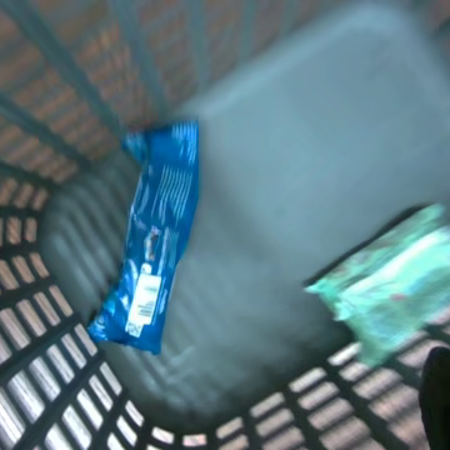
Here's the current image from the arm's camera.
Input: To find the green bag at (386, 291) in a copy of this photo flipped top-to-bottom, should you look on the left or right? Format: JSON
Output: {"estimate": "right"}
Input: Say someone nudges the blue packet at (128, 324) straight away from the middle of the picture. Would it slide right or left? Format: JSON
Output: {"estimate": "left"}
